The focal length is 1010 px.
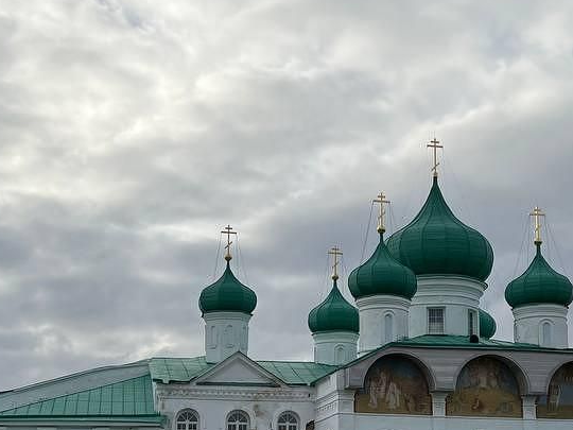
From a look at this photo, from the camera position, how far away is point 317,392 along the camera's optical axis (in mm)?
33652

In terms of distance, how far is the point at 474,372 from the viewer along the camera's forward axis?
3087 centimetres

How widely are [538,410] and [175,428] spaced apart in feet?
39.1

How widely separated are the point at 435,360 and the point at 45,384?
1518 centimetres

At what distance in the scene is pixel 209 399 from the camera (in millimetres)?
33734

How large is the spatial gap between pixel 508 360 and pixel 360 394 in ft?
15.6

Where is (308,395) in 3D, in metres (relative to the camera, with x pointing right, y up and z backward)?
(0.73, -6.15, -34.00)

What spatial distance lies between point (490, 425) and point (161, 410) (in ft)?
35.7

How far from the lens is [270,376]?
33.9 meters

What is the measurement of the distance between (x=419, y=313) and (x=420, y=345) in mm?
3348

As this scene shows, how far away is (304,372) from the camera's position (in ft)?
124

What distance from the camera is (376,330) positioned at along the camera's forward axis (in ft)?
110

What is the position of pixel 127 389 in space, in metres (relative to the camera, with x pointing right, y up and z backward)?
(-5.62, -6.21, -35.88)

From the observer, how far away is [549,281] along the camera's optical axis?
34480 mm

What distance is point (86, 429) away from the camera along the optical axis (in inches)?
1313

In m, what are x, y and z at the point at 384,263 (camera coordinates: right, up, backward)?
(3.31, -1.66, -33.87)

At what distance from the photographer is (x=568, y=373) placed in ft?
103
